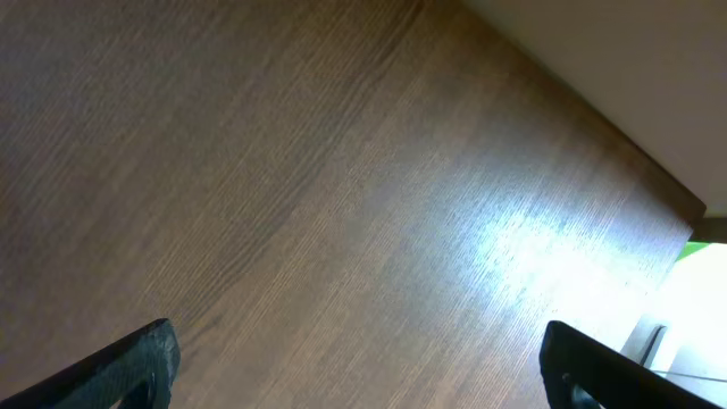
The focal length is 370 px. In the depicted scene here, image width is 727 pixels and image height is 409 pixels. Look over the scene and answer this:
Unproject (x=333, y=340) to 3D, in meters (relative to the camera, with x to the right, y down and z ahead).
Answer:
(-0.025, 0.129, 0.348)

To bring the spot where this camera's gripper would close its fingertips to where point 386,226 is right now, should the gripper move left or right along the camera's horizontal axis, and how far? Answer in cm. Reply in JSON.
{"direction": "right", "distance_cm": 2.5}

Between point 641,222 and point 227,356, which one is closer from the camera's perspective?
point 227,356

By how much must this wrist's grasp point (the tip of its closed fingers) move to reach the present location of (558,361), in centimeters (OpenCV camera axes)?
(4.7, 0.3, -0.8)

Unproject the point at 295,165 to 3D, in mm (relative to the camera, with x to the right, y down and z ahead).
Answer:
(-59, -35, 336)

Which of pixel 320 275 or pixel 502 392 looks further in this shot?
pixel 502 392

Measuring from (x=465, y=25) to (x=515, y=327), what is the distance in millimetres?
307

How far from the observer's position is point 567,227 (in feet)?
1.26

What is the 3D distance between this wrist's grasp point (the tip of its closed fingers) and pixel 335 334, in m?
0.27

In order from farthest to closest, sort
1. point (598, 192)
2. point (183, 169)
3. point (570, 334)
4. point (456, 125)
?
point (598, 192) → point (456, 125) → point (183, 169) → point (570, 334)

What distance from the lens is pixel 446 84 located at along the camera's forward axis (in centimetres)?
35.6

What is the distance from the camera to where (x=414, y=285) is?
0.36 meters

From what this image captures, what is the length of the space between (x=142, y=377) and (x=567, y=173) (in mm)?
405

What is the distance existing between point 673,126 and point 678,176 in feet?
0.27

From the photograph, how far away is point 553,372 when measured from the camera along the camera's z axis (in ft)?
0.29

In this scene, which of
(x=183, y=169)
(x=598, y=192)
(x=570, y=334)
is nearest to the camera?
(x=570, y=334)

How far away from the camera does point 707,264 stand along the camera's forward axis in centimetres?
40.9

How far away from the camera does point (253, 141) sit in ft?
1.08

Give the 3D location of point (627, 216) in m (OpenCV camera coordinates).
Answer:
(0.289, 0.014, 0.394)

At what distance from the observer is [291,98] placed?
33.3 cm

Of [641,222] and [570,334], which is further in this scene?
[641,222]

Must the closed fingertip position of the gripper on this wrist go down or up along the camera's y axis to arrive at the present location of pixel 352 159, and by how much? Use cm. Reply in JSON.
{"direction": "up", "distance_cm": 7.5}

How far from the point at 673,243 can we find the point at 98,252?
0.58m

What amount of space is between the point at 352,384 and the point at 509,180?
0.25m

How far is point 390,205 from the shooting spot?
35.2 cm

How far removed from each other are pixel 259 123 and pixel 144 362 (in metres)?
0.27

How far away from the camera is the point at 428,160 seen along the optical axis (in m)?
0.36
